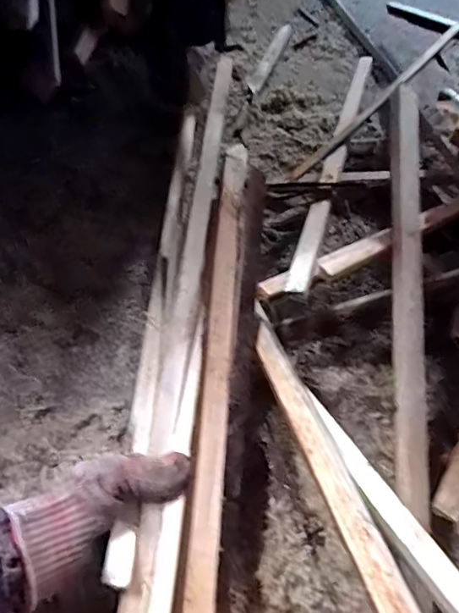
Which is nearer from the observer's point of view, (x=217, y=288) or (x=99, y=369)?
(x=217, y=288)

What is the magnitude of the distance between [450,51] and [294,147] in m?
0.34

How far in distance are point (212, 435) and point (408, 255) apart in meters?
0.20

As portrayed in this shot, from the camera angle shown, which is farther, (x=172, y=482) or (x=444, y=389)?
(x=444, y=389)

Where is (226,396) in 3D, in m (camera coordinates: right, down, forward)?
(-0.002, 0.069, 0.391)

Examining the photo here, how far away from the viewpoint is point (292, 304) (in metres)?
0.52

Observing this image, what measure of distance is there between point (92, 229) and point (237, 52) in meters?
0.40

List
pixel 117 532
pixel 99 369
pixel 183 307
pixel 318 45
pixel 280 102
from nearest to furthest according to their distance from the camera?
pixel 117 532, pixel 183 307, pixel 99 369, pixel 280 102, pixel 318 45

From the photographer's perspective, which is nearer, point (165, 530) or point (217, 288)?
point (165, 530)

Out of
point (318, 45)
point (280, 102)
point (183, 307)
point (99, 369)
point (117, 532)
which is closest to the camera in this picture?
point (117, 532)

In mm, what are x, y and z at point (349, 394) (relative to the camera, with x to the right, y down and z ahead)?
(111, 81, 465)

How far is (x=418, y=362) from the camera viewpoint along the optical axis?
0.37 metres

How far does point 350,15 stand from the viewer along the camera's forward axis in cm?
82.8

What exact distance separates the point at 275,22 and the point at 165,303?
24.56 inches

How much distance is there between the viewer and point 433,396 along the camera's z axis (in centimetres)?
44.7

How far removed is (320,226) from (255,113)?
305mm

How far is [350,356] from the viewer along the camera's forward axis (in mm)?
485

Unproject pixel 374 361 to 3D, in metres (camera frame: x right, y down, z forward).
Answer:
(0.138, 0.051, 0.476)

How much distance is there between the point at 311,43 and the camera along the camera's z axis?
0.79 metres

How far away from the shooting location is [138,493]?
35.1cm

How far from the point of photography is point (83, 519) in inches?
13.28

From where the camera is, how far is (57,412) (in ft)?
1.52

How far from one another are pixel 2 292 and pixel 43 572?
302 mm
